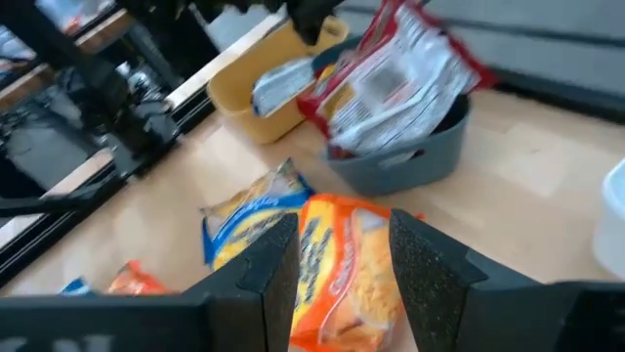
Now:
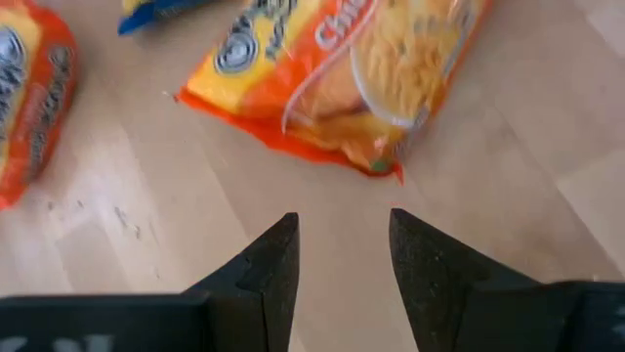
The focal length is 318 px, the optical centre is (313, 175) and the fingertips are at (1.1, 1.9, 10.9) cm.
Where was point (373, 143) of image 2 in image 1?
[369, 342]
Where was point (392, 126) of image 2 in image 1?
[378, 330]
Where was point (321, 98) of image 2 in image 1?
[338, 320]
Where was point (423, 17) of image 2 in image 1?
[377, 273]
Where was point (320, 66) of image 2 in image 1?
[335, 304]
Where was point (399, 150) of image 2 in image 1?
[384, 343]
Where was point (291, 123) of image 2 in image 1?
[323, 337]
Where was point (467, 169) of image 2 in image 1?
out of view
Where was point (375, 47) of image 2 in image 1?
[359, 290]
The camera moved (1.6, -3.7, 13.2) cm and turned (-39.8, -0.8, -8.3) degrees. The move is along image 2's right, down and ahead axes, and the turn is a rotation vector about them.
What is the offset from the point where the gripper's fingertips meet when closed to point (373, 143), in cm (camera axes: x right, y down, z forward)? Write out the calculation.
Same point in image 1: (369, 342)
Lens distortion: small
With the camera's turn undone = (369, 342) rotated by (39.8, 0.8, 8.3) degrees = (361, 114)
Shift in y = 114 - 143 = -29 px
Pixels from centre = 114 - 175 = -61 px
Depth = (focal length * move down - pixels from centre * move ahead) / shift = (318 * (-3.7) - (-61) * 13.2) / (-29) = (-1176.6 - (-805.2)) / (-29) = -371.4 / (-29) = 12.8 cm
Right of the camera = (x - centre x) * depth / focal length = (373 - 313) * 12.8 / 318 = 2.4 cm
Down from the camera = (y - centre y) * depth / focal length = (143 - 175) * 12.8 / 318 = -1.3 cm
From the fingertips = (right, down, depth) - fingertips = (2.4, -1.3, 12.8) - (1.1, 1.9, 10.9) = (1.3, -3.2, 1.9) cm
Between the fingers? no
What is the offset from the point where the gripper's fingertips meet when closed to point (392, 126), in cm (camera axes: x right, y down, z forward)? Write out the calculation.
Same point in image 1: (378, 330)
Lens distortion: small
With the camera's turn undone = (378, 330) rotated by (39.8, 0.8, 8.3) degrees = (372, 105)
Shift in y = 105 - 126 = -21 px
Pixels from centre = 105 - 175 = -70 px
Depth = (focal length * move down - pixels from centre * move ahead) / shift = (318 * (-3.7) - (-70) * 13.2) / (-21) = (-1176.6 - (-924)) / (-21) = -252.6 / (-21) = 12.0 cm
Right of the camera = (x - centre x) * depth / focal length = (392 - 313) * 12.0 / 318 = 3.0 cm
Down from the camera = (y - centre y) * depth / focal length = (126 - 175) * 12.0 / 318 = -1.8 cm
From the fingertips = (right, down, depth) - fingertips = (3.0, -1.8, 12.0) - (1.1, 1.9, 10.9) = (1.9, -3.7, 1.1) cm
Between the fingers? no
